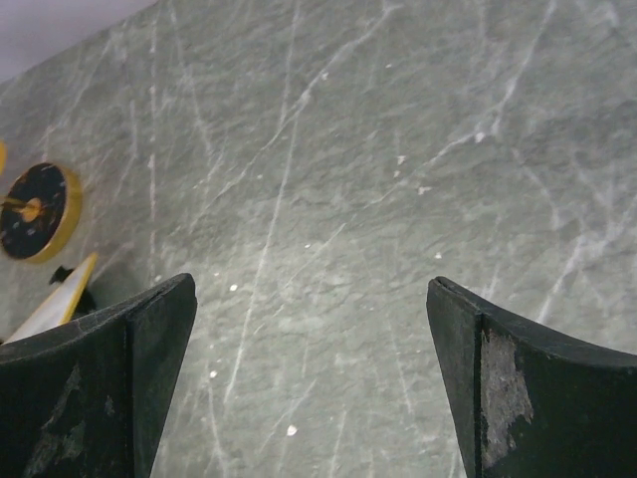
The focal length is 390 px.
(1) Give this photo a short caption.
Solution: An open gripper hovers above a veined stone-look surface.
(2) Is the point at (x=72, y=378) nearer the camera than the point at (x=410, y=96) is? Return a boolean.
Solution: True
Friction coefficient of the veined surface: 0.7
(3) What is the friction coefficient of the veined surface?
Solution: It is 0.7.
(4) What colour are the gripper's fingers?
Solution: The gripper's fingers are black.
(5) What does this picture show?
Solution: Two dark gripper fingers are held over a grey, marble-patterned surface, with a round black and yellow object and a pale, yellow-edged item at the left.
